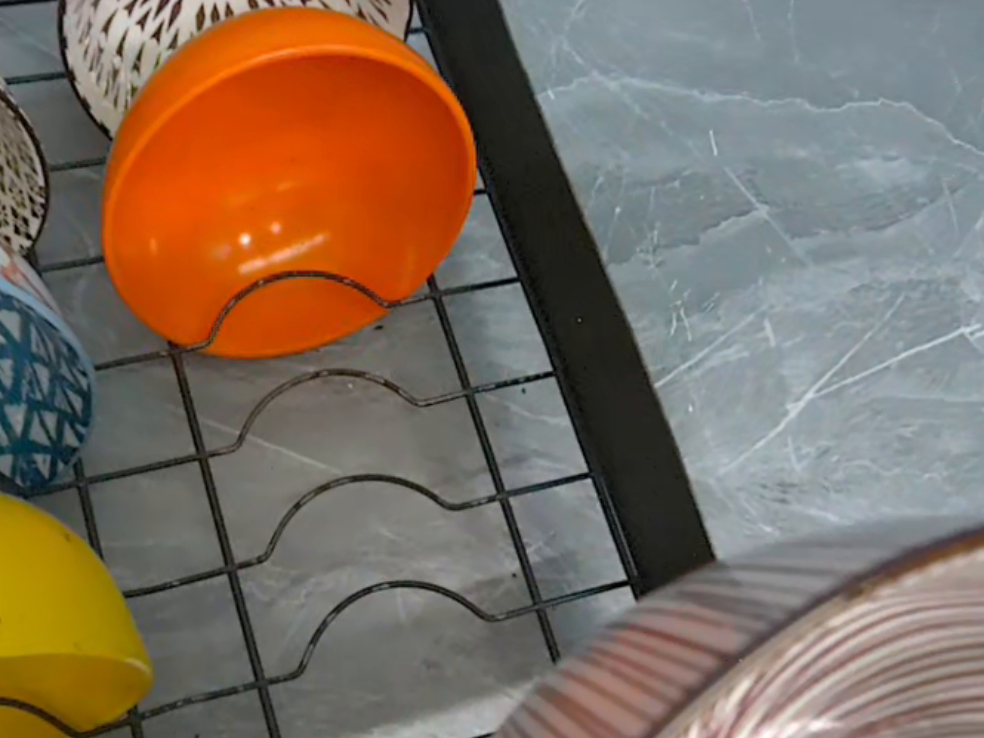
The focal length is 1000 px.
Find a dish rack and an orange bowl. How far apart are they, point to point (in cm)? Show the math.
Dish rack: at (304, 540), depth ~ 33.0 cm
Orange bowl: at (295, 151), depth ~ 30.7 cm
Gap across the image ~ 11.3 cm
Depth gap = 33.0 - 30.7 = 2.3 cm
Distance = sqrt(gap across the image**2 + depth gap**2) = sqrt(11.3**2 + 2.3**2) = 11.5 cm
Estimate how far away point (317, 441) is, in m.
0.341
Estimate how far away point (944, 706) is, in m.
0.119
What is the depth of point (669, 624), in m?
0.091
